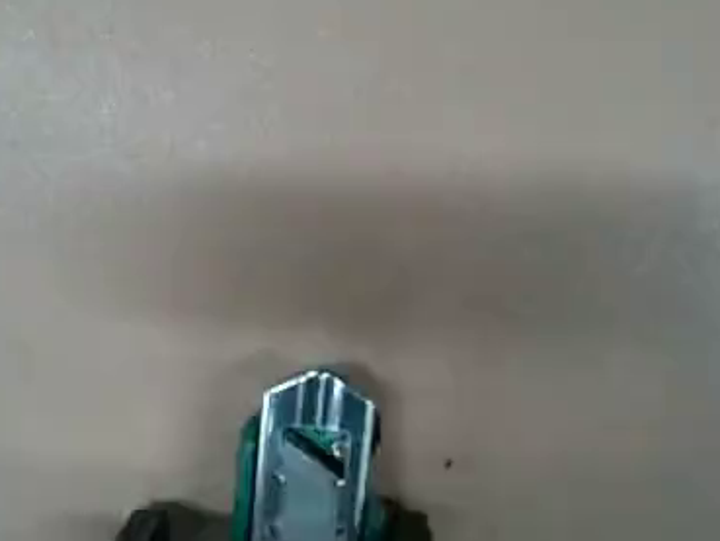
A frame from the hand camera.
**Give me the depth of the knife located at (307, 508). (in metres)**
Roughly 0.14 metres

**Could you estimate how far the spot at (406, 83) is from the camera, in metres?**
Roughly 0.15 metres

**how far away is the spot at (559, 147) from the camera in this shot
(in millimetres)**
Roughly 148 millimetres

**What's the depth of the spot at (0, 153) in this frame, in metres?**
Roughly 0.14 metres

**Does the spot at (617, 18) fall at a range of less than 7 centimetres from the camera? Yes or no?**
No

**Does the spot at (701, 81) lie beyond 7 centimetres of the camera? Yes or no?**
Yes

